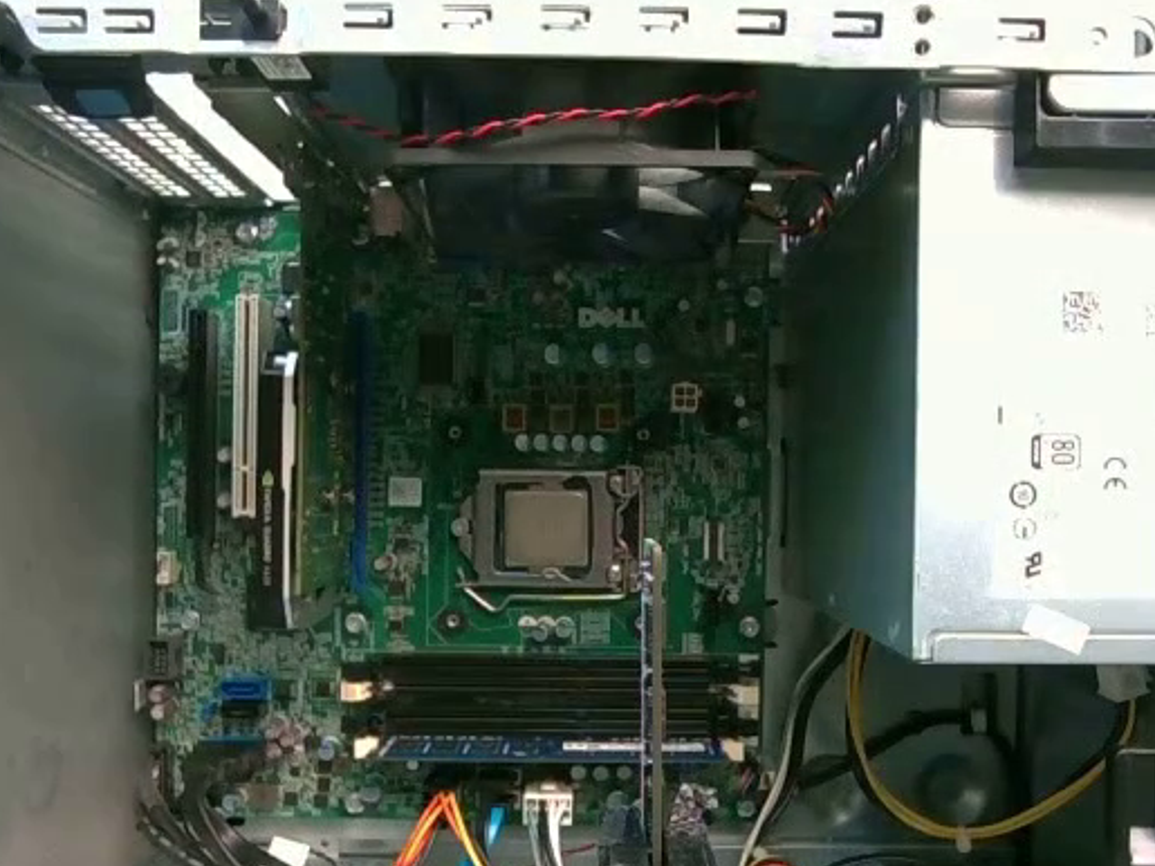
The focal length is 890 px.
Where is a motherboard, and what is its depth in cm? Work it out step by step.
Location: (422, 463)
Endpoints: (158, 508), (767, 532)
Size in pixels = √((767 − 158)² + (532 − 508)²) = 609 px
Actual size ≈ 24.3 cm
Depth = focal length × actual size ÷ size in pixels = 890 × 24.3 ÷ 609 = 35.5 cm
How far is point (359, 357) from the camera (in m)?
0.345
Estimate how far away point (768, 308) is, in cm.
35.6
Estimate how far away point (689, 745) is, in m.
0.337
